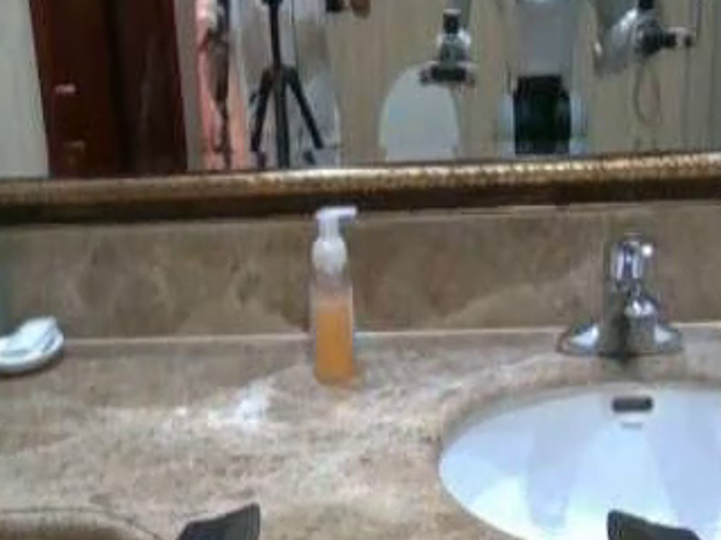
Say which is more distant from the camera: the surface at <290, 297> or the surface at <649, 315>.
The surface at <290, 297>.

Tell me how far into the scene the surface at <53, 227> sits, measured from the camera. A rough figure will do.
Approximately 104 centimeters.

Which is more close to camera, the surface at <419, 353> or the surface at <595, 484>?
The surface at <595, 484>.

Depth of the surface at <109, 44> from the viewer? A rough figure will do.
Approximately 226 centimeters.

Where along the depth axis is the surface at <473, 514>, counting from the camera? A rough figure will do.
Approximately 67 centimeters.

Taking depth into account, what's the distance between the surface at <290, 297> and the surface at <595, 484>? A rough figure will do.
Approximately 46 centimeters.

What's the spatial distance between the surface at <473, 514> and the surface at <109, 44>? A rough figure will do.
Approximately 192 centimeters.

